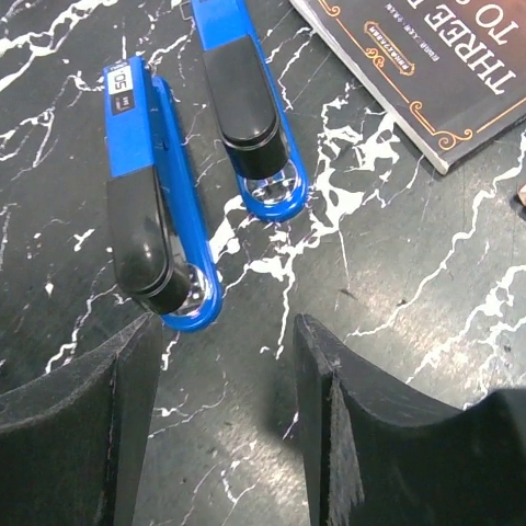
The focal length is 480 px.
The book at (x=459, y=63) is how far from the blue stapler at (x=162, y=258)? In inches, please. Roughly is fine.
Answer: My estimate is 7 inches.
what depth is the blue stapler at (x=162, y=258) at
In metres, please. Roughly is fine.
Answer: 0.20 metres, roughly.
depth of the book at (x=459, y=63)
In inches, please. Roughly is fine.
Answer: About 10 inches from the camera.
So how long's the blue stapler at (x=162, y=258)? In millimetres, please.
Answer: I'd say 149 millimetres.
